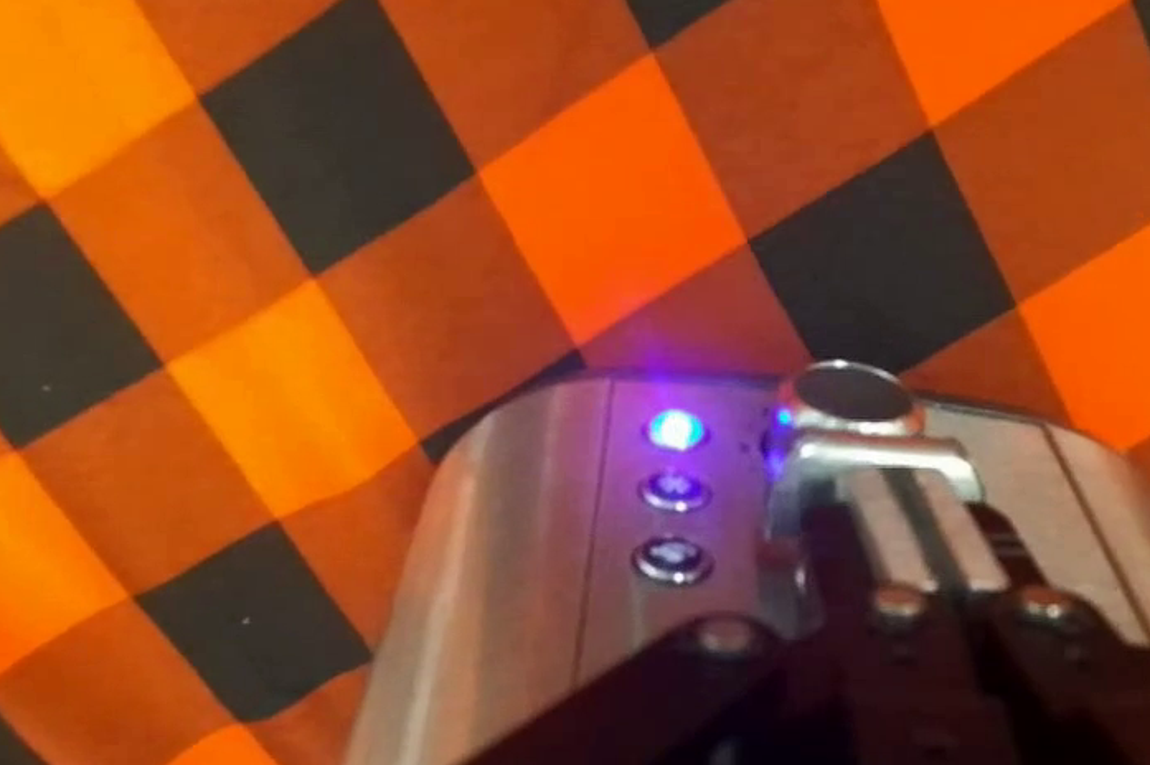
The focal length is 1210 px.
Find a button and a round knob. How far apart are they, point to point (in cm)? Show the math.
Button: at (672, 561), depth ≈ 18.3 cm
Round knob: at (840, 396), depth ≈ 18.9 cm
Difference across the image ≈ 3.6 cm
Depth difference = 18.9 − 18.3 = 0.6 cm
Total distance = √(difference across the image² + depth difference²) = √(3.6² + 0.6²) = 3.6 cm
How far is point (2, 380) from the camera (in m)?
0.26
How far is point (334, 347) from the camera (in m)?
0.25
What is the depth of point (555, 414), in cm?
22.4
